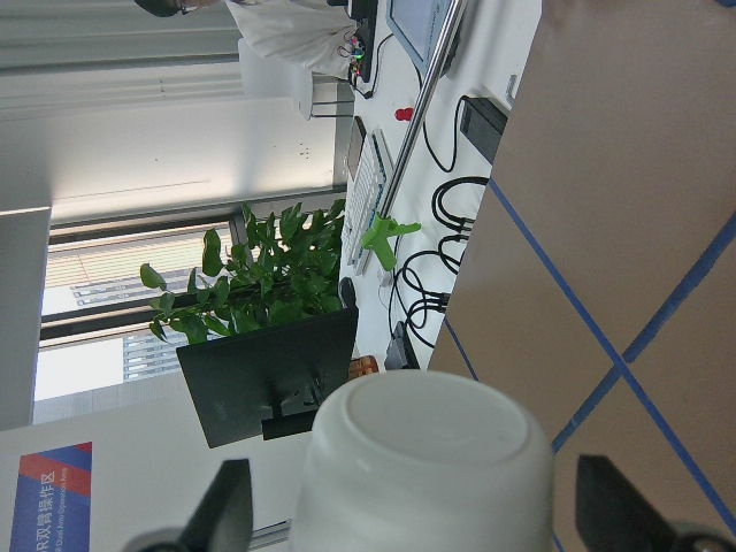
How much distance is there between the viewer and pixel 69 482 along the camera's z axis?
229.8 cm

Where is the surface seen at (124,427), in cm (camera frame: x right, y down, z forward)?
(-114.6, 70.6, 249.3)

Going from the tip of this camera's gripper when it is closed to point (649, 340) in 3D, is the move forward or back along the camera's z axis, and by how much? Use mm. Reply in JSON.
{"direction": "forward", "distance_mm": 231}

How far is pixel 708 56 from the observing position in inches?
12.18

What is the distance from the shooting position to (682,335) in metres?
0.36

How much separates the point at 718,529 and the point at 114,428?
2617 mm

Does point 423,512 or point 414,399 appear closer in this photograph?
point 423,512

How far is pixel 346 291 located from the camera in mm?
1599

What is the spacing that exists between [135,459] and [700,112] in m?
2.59

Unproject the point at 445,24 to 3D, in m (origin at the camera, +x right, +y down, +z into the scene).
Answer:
(0.091, -0.305, 0.649)

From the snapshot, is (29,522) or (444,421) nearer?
(444,421)

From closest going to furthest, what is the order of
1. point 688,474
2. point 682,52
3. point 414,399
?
point 414,399, point 682,52, point 688,474

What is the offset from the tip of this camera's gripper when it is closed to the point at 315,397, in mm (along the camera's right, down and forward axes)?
(-130, 205, 1000)

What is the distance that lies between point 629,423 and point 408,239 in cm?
64.9

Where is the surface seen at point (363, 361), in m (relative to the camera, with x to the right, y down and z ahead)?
(-0.017, 0.232, 1.445)

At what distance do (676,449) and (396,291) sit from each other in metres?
0.80

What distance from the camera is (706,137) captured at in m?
0.32

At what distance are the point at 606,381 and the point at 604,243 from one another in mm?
117

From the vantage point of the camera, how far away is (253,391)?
105.1 cm

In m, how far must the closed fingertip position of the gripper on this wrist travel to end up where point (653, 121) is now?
0.31

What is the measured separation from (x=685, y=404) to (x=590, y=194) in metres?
0.17

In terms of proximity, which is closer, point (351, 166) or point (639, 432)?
point (639, 432)

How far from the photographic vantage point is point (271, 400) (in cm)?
110.1

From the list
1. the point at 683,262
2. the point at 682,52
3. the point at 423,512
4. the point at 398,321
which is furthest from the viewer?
the point at 398,321

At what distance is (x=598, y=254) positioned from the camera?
428 millimetres

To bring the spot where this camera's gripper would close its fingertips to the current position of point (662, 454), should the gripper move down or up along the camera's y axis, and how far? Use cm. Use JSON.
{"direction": "down", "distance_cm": 7.5}

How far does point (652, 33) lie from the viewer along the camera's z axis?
343mm
